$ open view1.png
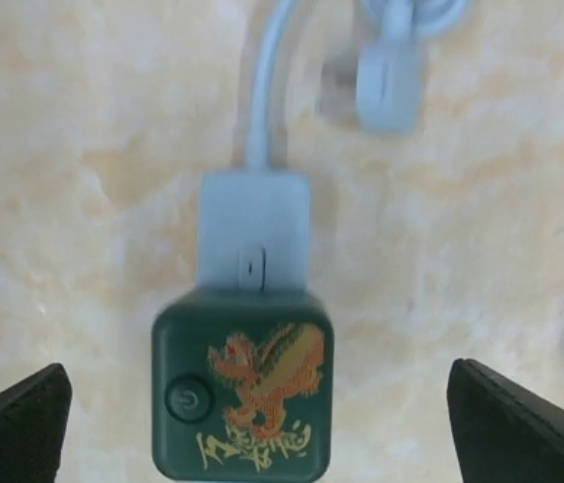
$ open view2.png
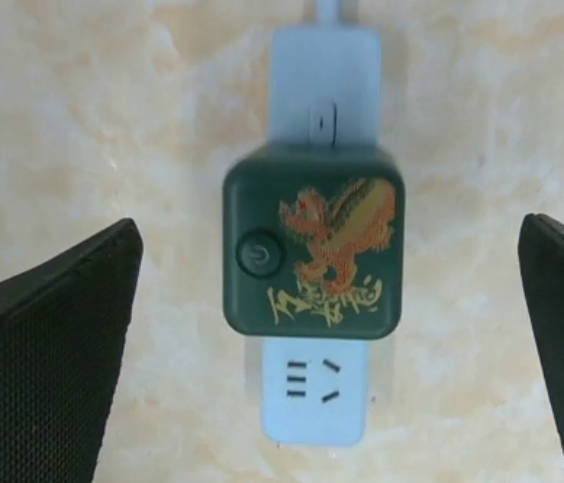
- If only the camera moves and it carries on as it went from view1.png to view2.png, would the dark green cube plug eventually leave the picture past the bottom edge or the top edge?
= the top edge
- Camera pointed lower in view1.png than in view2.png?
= no
